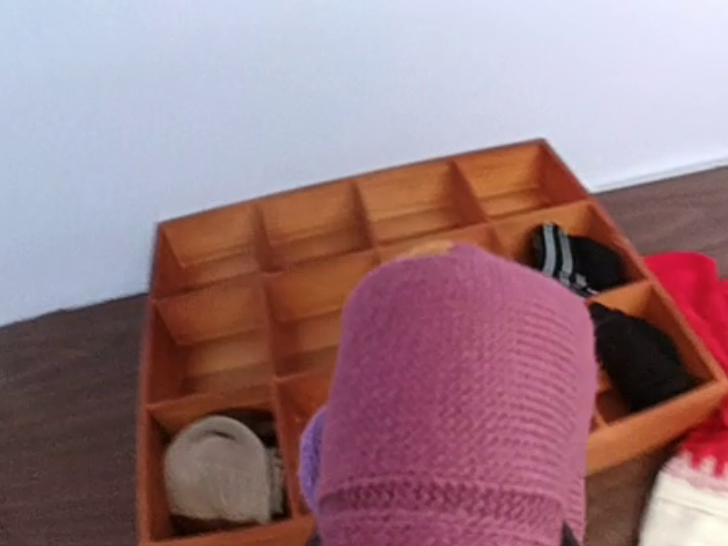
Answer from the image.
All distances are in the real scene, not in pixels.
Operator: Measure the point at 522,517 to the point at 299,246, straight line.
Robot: ~397mm
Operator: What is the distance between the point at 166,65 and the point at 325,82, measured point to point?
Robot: ~116mm
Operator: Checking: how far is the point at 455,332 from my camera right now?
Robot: ~80mm
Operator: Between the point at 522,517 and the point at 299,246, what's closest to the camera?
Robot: the point at 522,517
